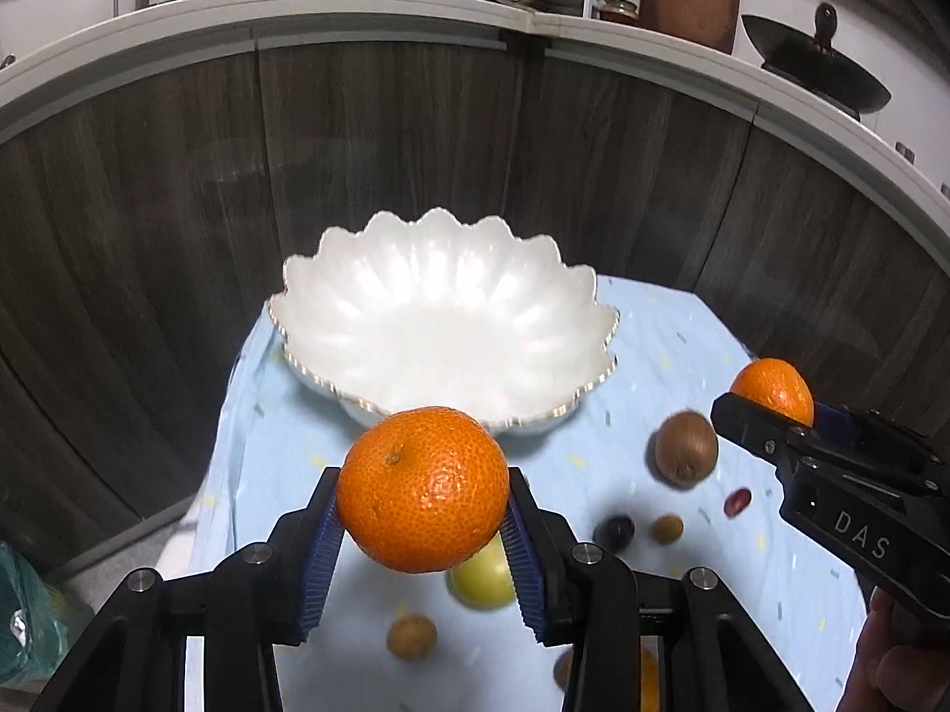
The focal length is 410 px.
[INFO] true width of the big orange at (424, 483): 1.7 inches.
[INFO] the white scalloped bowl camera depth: 15.3 inches.
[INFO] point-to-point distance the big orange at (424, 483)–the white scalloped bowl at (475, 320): 12.4 inches.
